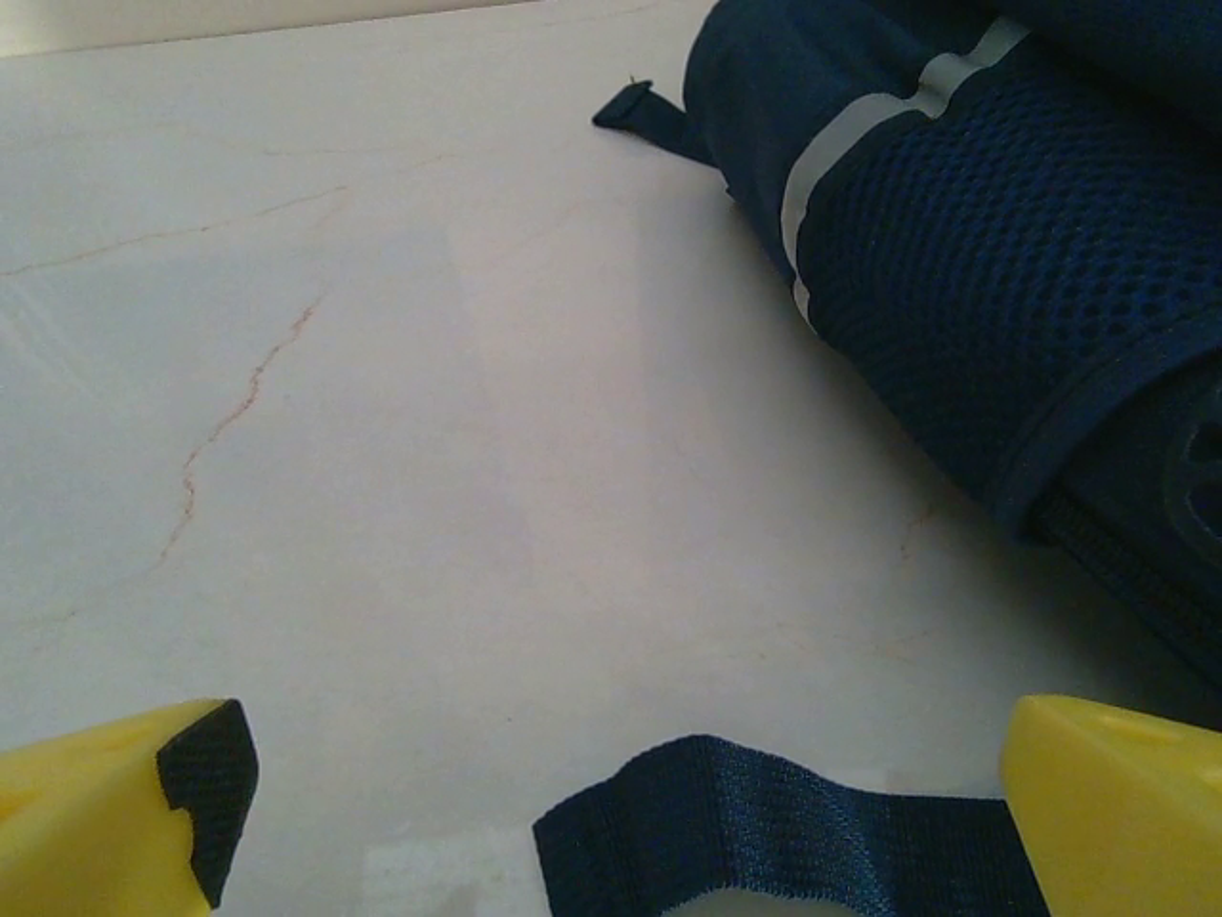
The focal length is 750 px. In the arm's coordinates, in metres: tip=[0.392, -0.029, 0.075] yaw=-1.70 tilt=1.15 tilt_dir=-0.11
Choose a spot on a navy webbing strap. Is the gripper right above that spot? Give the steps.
Navy webbing strap: pixel (701, 816)
Spot straight below the gripper: (634, 823)
Offset right in the picture ≈ 0.010 m
Offset up in the picture ≈ -0.001 m
Picture right, in the arm's axes = (cos(yaw), sin(yaw)) = (cos(-1.70), sin(-1.70)) = (-0.129, -0.992)
Picture up, in the arm's axes = (-sin(yaw), cos(yaw)) = (0.992, -0.129)
Move = offset right × picture right + offset up × picture up = 0.010 × (-0.129, -0.992) + (-0.001) × (0.992, -0.129) = (-0.002, -0.010) m
Target = tip + move = (0.392, -0.029) + (-0.002, -0.010) = (0.390, -0.039) m
Length of the move = √((-0.002)² + (-0.010)²) = 0.010 m
Lined up (within 0.02 m)? 0.010 < 0.02, so yes
